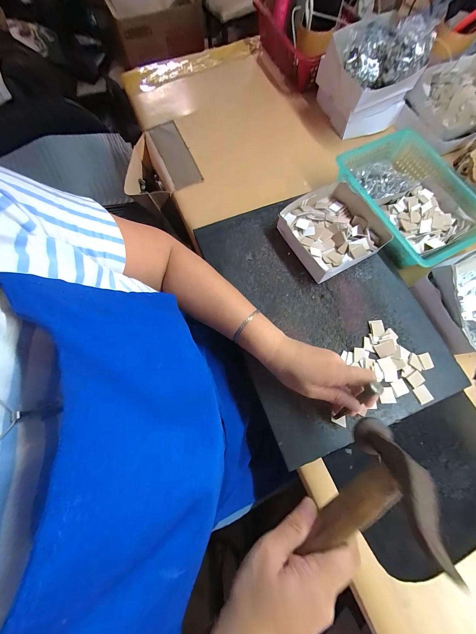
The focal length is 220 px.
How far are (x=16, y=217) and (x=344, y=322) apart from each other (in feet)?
1.275

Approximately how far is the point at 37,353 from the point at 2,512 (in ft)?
0.242

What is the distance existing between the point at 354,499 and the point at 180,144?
2.099ft

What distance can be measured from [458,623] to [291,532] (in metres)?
0.280

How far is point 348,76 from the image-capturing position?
398 mm

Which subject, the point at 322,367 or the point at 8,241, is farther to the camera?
the point at 322,367

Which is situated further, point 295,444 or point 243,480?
point 243,480

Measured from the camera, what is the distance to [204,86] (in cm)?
48.4

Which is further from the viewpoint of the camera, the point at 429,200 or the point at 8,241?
the point at 429,200

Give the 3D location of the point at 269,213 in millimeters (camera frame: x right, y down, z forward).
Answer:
(58, -191, 409)

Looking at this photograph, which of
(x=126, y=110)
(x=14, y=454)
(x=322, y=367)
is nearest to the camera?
(x=14, y=454)

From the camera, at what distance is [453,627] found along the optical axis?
264mm

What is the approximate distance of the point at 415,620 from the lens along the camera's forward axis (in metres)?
0.266

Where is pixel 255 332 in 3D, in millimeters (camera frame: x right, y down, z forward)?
(23, 20, 293)

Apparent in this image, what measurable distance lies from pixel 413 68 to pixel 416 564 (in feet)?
2.384

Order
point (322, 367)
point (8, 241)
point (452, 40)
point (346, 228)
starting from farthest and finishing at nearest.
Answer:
point (452, 40) > point (346, 228) > point (322, 367) > point (8, 241)

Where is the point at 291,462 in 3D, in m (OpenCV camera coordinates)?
(0.072, 0.196, 0.299)

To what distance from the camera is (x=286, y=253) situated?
0.387 m

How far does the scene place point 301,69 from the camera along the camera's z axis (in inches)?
18.70

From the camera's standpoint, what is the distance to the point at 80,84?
38.73 inches

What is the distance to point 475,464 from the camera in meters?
0.315

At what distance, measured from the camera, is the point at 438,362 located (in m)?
0.332

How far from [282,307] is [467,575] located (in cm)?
41.0
